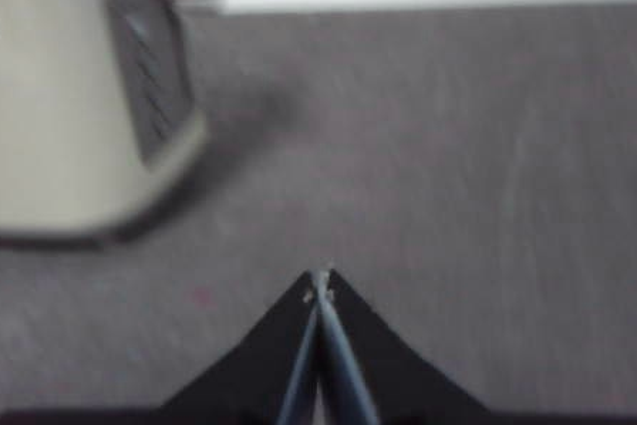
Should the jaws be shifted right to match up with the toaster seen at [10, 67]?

no

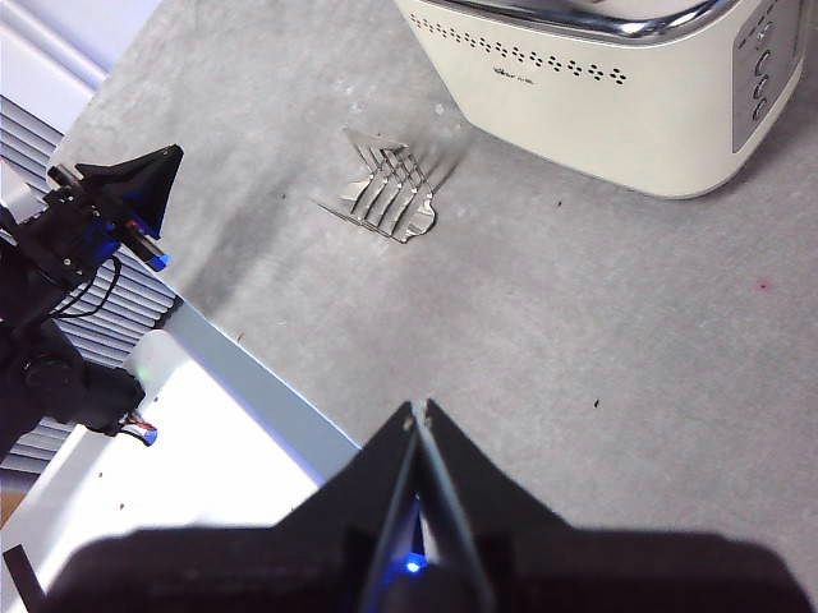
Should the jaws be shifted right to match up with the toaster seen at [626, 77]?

yes

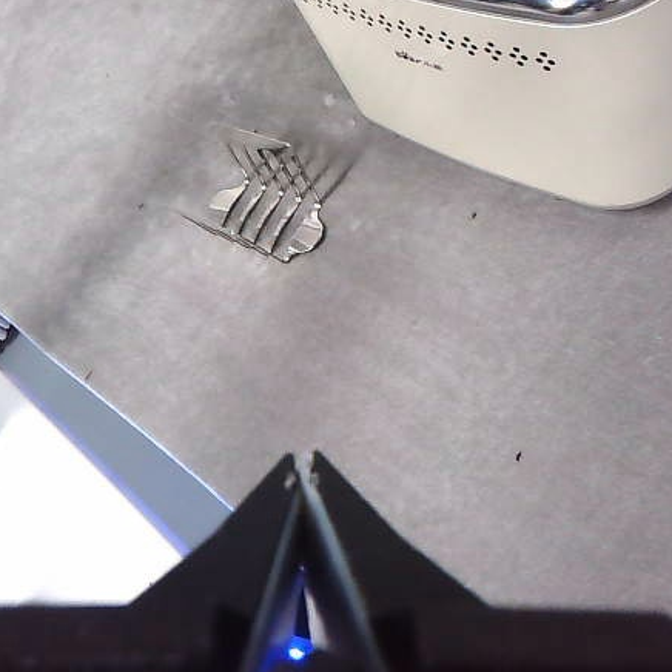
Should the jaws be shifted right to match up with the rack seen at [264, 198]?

no

